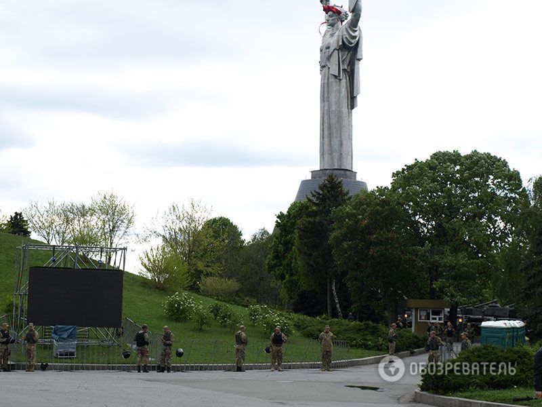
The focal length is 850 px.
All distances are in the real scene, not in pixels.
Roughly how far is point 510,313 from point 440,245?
6640 mm

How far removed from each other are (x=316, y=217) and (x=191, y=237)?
1583 cm

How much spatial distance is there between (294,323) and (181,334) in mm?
8934

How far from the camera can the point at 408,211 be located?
58.0m

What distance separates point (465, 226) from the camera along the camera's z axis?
5472cm

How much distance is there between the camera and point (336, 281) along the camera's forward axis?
6481 cm

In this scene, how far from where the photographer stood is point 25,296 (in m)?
40.0

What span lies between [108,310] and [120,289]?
2.84ft

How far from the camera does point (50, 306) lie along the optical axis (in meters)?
31.3

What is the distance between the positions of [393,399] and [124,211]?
5846 cm

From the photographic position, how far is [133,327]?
34.5 metres

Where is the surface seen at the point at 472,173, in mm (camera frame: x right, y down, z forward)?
(13525, -1978, 56875)

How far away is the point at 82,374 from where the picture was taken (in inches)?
1013

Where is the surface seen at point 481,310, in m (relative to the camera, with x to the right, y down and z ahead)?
(15.66, 7.94, 63.09)

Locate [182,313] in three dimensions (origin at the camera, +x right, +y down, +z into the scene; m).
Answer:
(-4.27, 5.31, 40.91)

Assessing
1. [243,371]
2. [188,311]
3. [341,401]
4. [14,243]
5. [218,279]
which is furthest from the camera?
[218,279]

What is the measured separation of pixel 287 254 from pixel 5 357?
51370mm

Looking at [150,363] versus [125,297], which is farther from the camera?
[125,297]

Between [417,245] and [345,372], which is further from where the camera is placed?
[417,245]

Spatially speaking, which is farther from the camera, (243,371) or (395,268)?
(395,268)

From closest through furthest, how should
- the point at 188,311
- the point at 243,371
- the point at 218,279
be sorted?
the point at 243,371, the point at 188,311, the point at 218,279

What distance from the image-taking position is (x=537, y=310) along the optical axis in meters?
40.9

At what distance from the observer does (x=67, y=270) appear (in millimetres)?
31625
